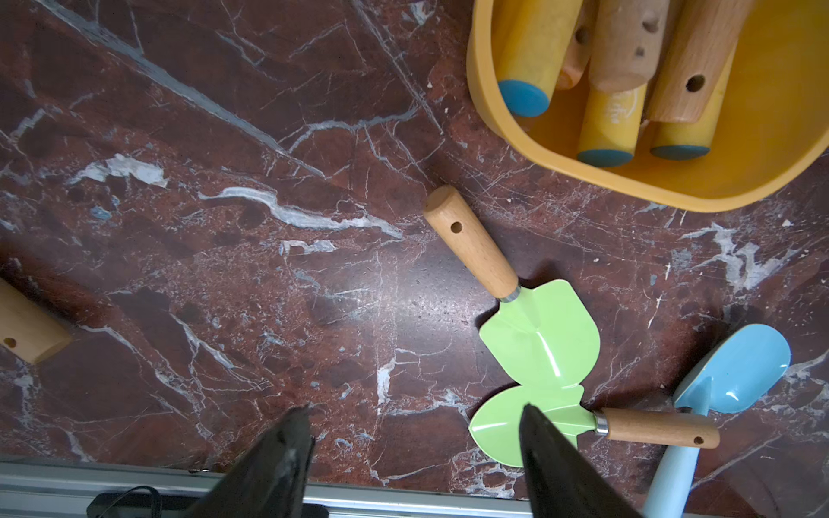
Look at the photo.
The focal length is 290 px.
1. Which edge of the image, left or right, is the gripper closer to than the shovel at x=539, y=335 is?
left
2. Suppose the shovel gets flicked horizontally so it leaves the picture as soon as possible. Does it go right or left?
right
